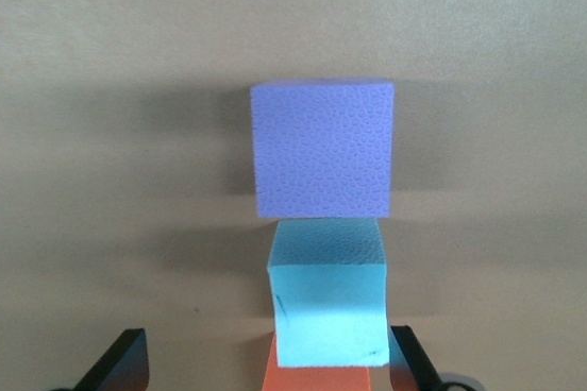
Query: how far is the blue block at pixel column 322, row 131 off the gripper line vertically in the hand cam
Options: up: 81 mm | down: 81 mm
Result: up: 81 mm
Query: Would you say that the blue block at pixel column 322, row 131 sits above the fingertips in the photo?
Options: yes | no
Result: yes
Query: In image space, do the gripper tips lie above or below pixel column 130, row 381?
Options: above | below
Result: above
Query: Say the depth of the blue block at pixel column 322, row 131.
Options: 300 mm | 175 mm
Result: 175 mm
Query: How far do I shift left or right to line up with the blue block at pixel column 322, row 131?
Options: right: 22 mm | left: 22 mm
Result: right: 22 mm
